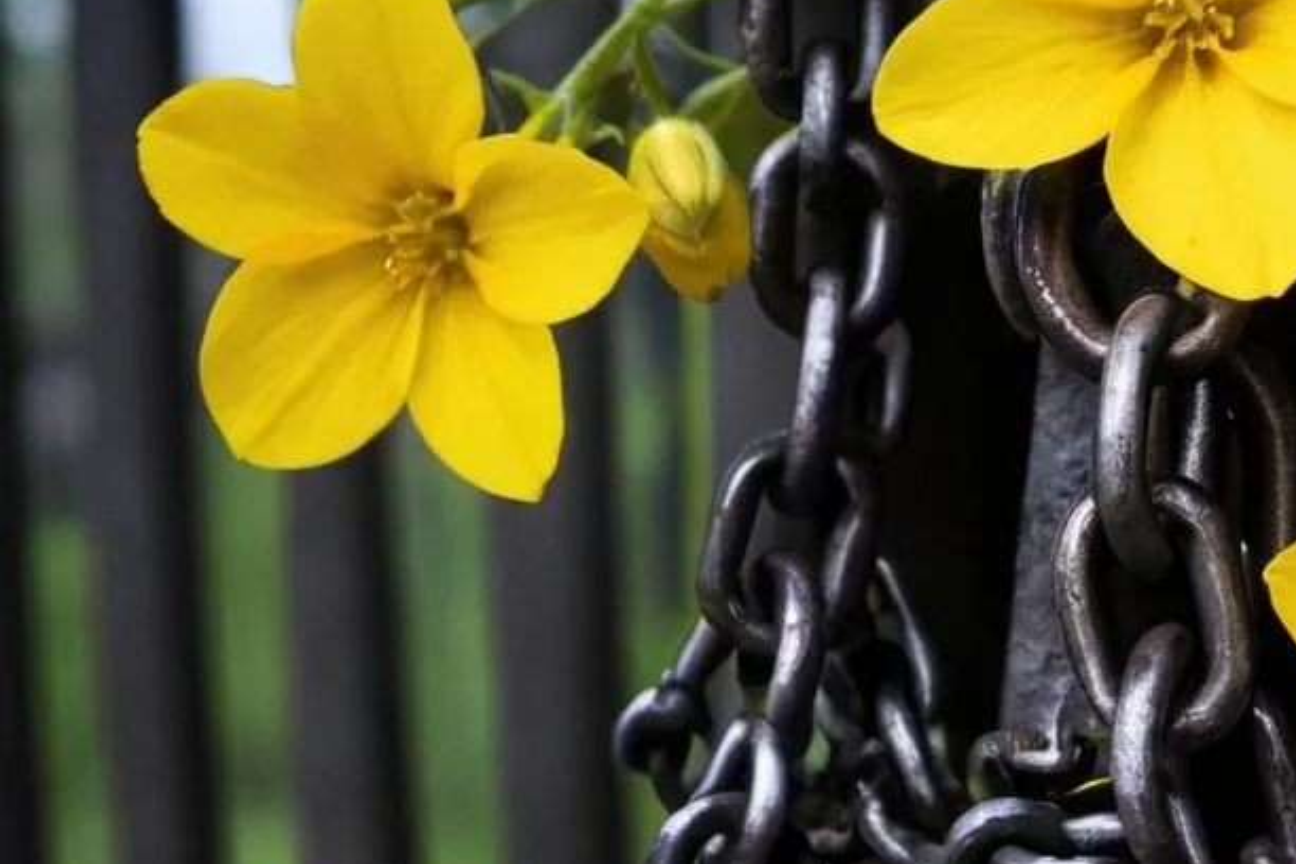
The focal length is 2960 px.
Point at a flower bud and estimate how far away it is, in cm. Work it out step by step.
Position in the image: (691, 208)
Edges: (663, 119), (716, 297)
Apparent span = sqrt((716 - 663)**2 + (297 - 119)**2) = 186 px
Physical span ~ 1.9 cm
Depth = focal length * physical span / apparent span = 2960 * 1.9 / 186 = 30.2 cm
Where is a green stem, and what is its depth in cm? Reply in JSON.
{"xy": [644, 7], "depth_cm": 30.8}
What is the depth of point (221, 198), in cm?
28.8
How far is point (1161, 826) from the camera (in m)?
0.262
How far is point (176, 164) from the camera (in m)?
0.285
